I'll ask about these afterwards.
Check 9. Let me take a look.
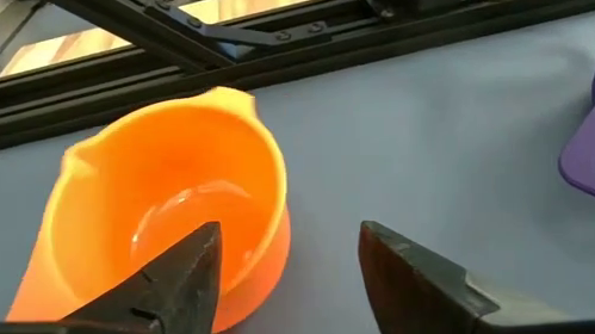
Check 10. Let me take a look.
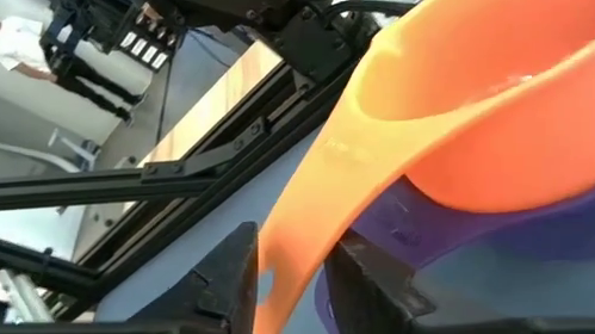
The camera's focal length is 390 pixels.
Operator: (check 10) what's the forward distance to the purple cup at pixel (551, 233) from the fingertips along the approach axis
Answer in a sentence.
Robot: The approach depth from the fingertips to the purple cup at pixel (551, 233) is about 26 millimeters.
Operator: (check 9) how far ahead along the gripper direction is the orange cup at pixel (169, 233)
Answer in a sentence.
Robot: The fingertips would come level with the orange cup at pixel (169, 233) after a forward move of 45 millimeters.
